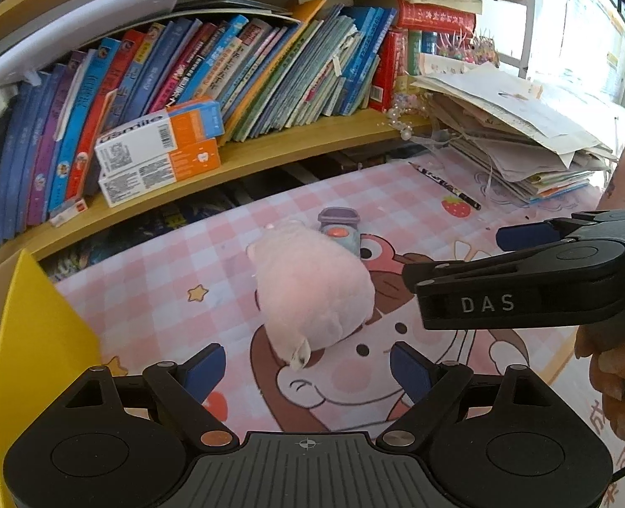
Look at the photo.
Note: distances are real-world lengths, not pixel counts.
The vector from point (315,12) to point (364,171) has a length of 9 inches.
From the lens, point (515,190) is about 14 inches away.
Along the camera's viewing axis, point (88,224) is 11 inches out.
